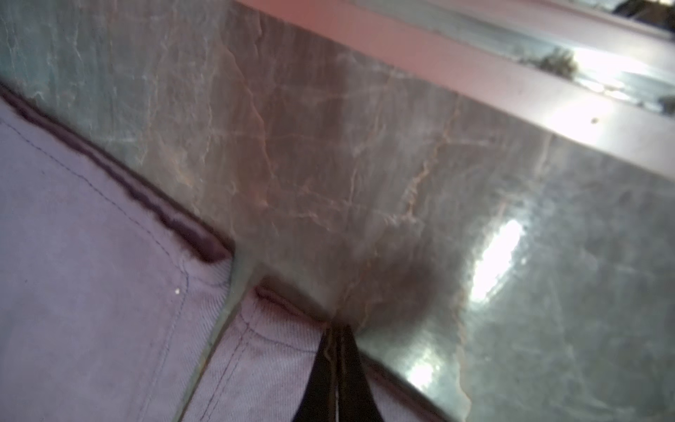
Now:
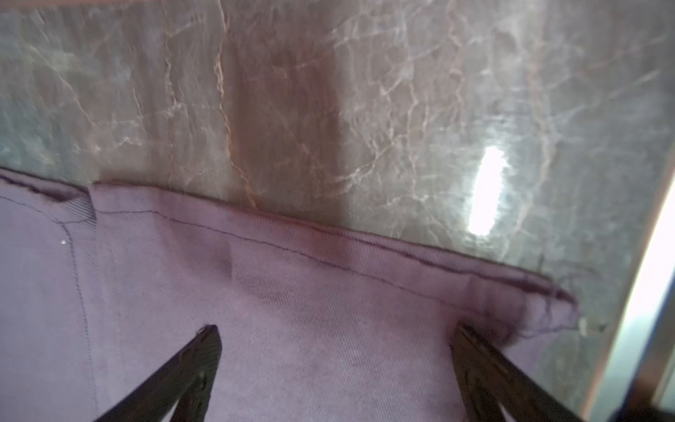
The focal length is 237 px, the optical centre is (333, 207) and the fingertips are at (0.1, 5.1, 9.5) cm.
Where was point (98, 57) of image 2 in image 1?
[322, 111]
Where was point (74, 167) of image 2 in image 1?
[218, 205]
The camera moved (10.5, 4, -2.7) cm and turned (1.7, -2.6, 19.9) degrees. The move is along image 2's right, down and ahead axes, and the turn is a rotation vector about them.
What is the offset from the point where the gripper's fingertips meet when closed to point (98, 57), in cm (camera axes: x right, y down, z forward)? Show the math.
In image 1: (322, 111)
Lens distortion: small
With the camera's turn undone = (322, 111) rotated by (-1.7, 2.6, -19.9) degrees = (302, 127)
Parallax in x = 302 - 98 = 204 px
Pixels from centre = 302 - 333 = -31 px
Depth = (focal length * move right - pixels from centre * move ahead) / parallax = (237 * 10.5 - (-31) * (-2.7)) / 204 = (2488.5 - 83.7) / 204 = 2404.8 / 204 = 11.8 cm
Right of the camera ~ -11.8 cm
Down from the camera ~ -7.0 cm
Offset = (right, down, depth) - fingertips = (-11.8, -7.0, 11.8) - (0.1, 5.1, 9.5) = (-11.9, -12.1, 2.3) cm
Would closing now pinch that exact spot? no
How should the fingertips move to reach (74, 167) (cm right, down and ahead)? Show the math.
In image 1: (218, 205)
Lens distortion: small
With the camera's turn undone = (218, 205) rotated by (-1.7, 2.6, -19.9) degrees = (238, 249)
Parallax in x = 238 - 74 = 164 px
Pixels from centre = 238 - 333 = -95 px
Depth = (focal length * move right - pixels from centre * move ahead) / parallax = (237 * 10.5 - (-95) * (-2.7)) / 164 = (2488.5 - 256.5) / 164 = 2232 / 164 = 13.6 cm
Right of the camera = (x - centre x) * depth / focal length = (74 - 333) * 13.6 / 237 = -14.9 cm
Down from the camera = (y - centre y) * depth / focal length = (167 - 207) * 13.6 / 237 = -2.3 cm
Offset = (right, down, depth) - fingertips = (-14.9, -2.3, 13.6) - (0.1, 5.1, 9.5) = (-15.0, -7.4, 4.1) cm
Would closing now pinch that exact spot? no
